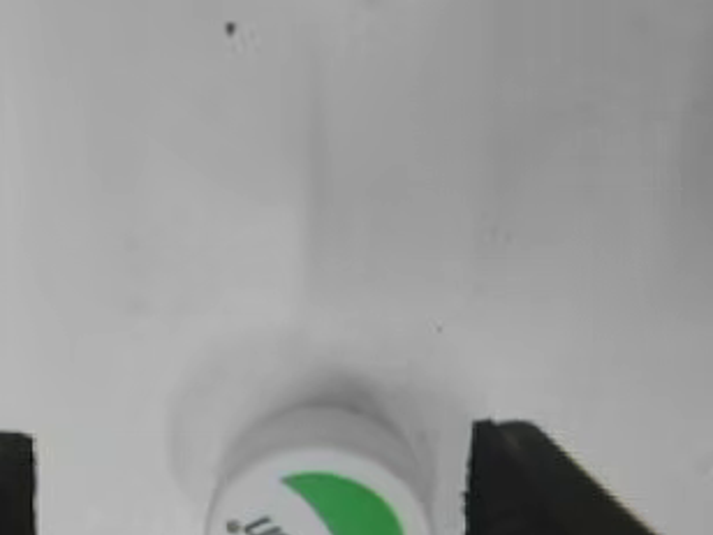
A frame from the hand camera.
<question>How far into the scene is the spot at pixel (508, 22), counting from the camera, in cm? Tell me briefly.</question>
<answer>The camera sees the spot at pixel (508, 22) at a depth of 14.1 centimeters.</answer>
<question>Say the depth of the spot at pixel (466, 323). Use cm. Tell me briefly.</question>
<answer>The distance from the camera to the spot at pixel (466, 323) is 15.3 centimeters.</answer>
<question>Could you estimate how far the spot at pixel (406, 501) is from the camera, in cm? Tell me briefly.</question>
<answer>The distance between the lens and the spot at pixel (406, 501) is 15.2 centimeters.</answer>
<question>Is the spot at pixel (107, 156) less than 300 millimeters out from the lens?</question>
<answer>yep</answer>
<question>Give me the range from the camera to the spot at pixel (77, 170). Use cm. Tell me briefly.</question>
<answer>From the lens, the spot at pixel (77, 170) is about 14.8 centimeters away.</answer>
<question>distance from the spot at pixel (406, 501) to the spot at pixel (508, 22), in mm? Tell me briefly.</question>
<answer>distance from the spot at pixel (406, 501) to the spot at pixel (508, 22) is roughly 63 millimeters</answer>
